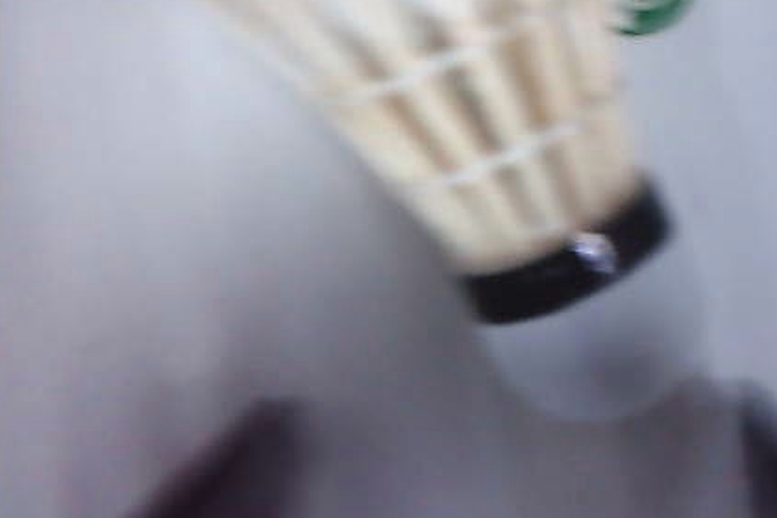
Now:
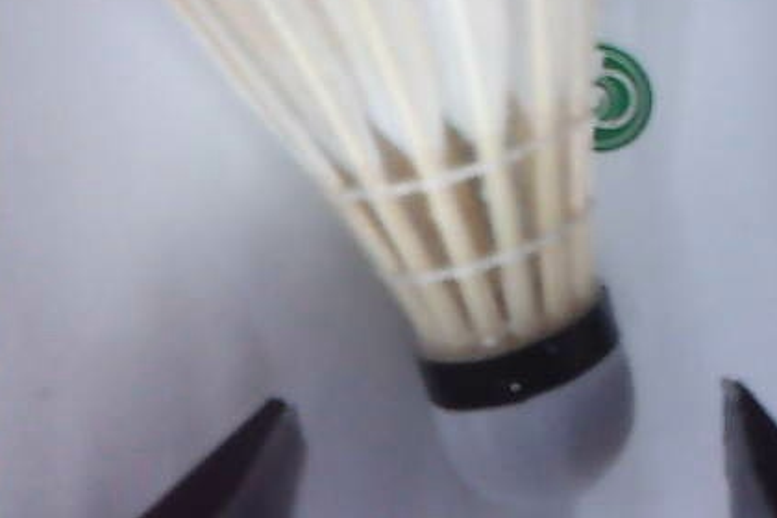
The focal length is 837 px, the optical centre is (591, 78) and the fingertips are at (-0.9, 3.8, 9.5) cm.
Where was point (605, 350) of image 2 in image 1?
[663, 242]
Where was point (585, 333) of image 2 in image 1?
[635, 226]
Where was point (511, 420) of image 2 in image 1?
[565, 326]
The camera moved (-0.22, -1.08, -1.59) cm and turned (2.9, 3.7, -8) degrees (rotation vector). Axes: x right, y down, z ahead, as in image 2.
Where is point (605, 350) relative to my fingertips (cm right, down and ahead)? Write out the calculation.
Match in image 1: (663, 242)
Lens distortion: small
With the camera's turn undone = (663, 242) rotated by (-2.9, -3.7, 8) degrees = (583, 291)
Disparity in y = 291 - 350 = -59 px
Pixels from centre = 291 - 78 = 213 px
Depth = (focal length · move down - pixels from centre · move ahead) / disparity = (837 · (-1.08) - 213 · (-1.59)) / (-59) = (-903.96 - (-338.67)) / (-59) = -565.29 / (-59) = 9.6 cm
Right of the camera = (x - centre x) · depth / focal length = (605 - 591) · 9.6 / 837 = 0.2 cm
Down from the camera = (y - centre y) · depth / focal length = (350 - 78) · 9.6 / 837 = 3.1 cm
From the fingertips = (right, down, depth) - fingertips = (0.2, 3.1, 9.6) - (-0.9, 3.8, 9.5) = (1.1, -0.7, 0.1) cm
Between the fingers? yes
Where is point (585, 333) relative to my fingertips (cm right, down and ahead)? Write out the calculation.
Match in image 1: (635, 226)
Lens distortion: small
With the camera's turn undone = (635, 226) rotated by (-2.9, -3.7, 8) degrees = (557, 271)
Disparity in y = 271 - 333 = -62 px
Pixels from centre = 271 - 78 = 193 px
Depth = (focal length · move down - pixels from centre · move ahead) / disparity = (837 · (-1.08) - 193 · (-1.59)) / (-62) = (-903.96 - (-306.87)) / (-62) = -597.09 / (-62) = 9.6 cm
Right of the camera = (x - centre x) · depth / focal length = (585 - 591) · 9.6 / 837 = -0.1 cm
Down from the camera = (y - centre y) · depth / focal length = (333 - 78) · 9.6 / 837 = 2.9 cm
From the fingertips = (right, down, depth) - fingertips = (-0.1, 2.9, 9.6) - (-0.9, 3.8, 9.5) = (0.8, -0.9, 0.1) cm
Between the fingers? maybe
